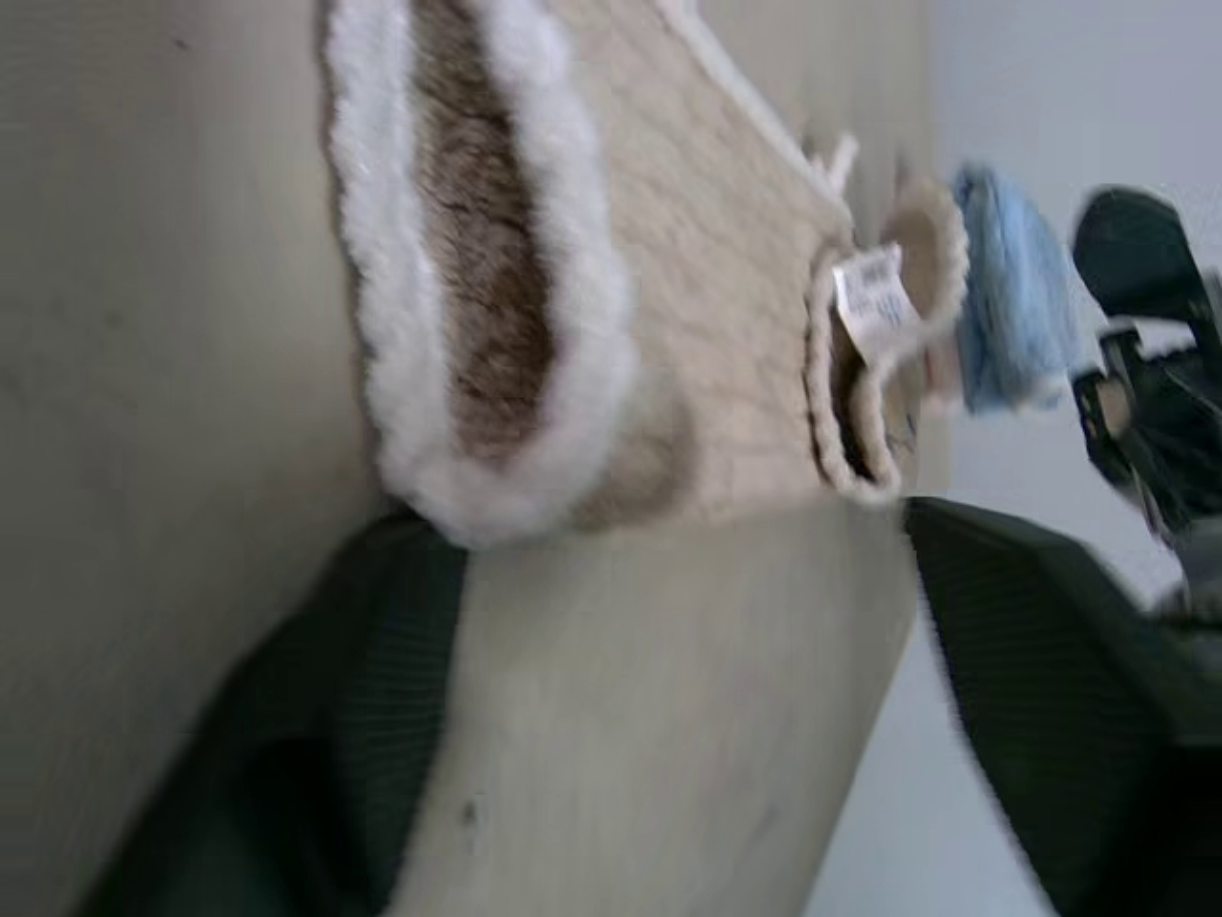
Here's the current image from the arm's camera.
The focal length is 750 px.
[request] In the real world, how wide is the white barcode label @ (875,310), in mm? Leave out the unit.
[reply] 25
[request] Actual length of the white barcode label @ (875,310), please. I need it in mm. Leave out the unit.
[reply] 35
